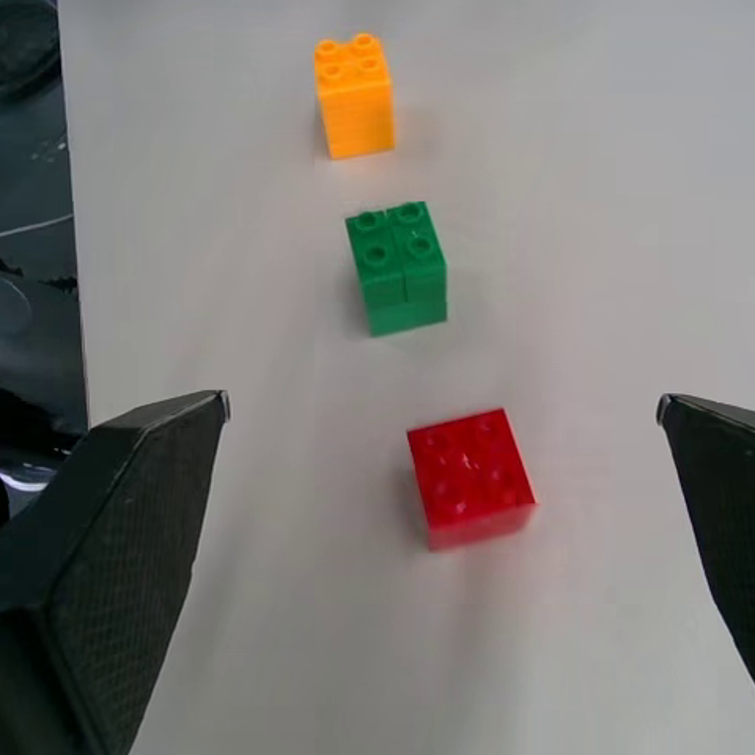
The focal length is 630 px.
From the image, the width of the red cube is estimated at 3.0 cm.
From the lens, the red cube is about 17.8 cm away.
